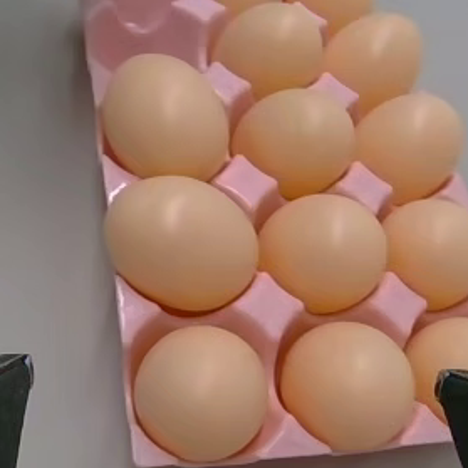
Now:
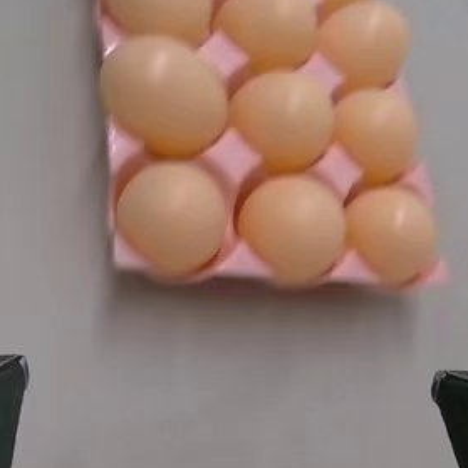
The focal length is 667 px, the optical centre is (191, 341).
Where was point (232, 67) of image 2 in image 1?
[258, 197]
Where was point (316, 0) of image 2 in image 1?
[349, 101]
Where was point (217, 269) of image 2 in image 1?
[261, 452]
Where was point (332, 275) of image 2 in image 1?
[402, 441]
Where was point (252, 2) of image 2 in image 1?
[275, 113]
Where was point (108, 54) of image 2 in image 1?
[112, 199]
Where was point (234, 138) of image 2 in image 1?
[267, 284]
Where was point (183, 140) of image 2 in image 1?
[207, 295]
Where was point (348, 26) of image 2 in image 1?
[389, 126]
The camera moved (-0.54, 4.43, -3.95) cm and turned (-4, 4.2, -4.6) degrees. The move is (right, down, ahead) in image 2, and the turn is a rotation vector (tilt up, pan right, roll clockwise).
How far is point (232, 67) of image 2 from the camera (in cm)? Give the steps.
Same point in image 1: (258, 197)
Lens distortion: small
With the camera's turn undone = (258, 197) rotated by (4, -4.2, 4.6) degrees = (223, 152)
Parallax in y = 152 - 67 = 85 px
Pixels from centre = 152 - 341 = -189 px
Depth = (focal length * move down - pixels from centre * move ahead) / parallax = (667 * 4.43 - (-189) * (-3.95)) / 85 = (2954.81 - 746.55) / 85 = 2208.26 / 85 = 26.0 cm
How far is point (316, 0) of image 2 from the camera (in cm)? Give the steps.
Same point in image 1: (349, 101)
Lens distortion: small
With the camera's turn undone = (349, 101) rotated by (4, -4.2, 4.6) degrees = (322, 63)
Parallax in y = 63 - 0 = 63 px
Pixels from centre = 63 - 341 = -278 px
Depth = (focal length * move down - pixels from centre * move ahead) / parallax = (667 * 4.43 - (-278) * (-3.95)) / 63 = (2954.81 - 1098.1) / 63 = 1856.71 / 63 = 29.5 cm
